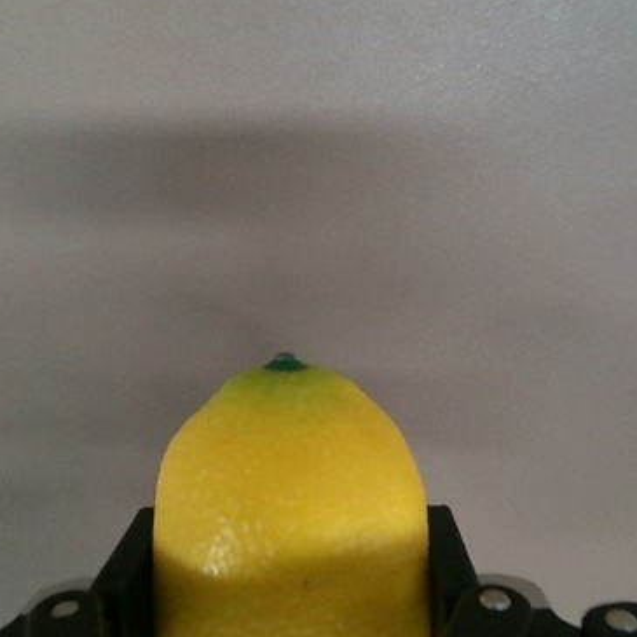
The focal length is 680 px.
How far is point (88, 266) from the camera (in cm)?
22.6
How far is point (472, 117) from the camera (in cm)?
20.6
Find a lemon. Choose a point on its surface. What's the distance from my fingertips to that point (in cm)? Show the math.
Where the fingertips would meet: pixel (295, 536), depth ≈ 16.4 cm
Lemon: pixel (290, 524), depth ≈ 11.3 cm
Forward = object depth - fingertip depth = 11.3 - 16.4 = -5.1 cm
Right of the fingertips ≈ 0.3 cm
Down from the fingertips ≈ -2.1 cm
Distance = √(forward² + right² + down²) = √((-5.1)² + 0.3² + (-2.1)²) = 5.5 cm
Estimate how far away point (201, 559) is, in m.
0.115
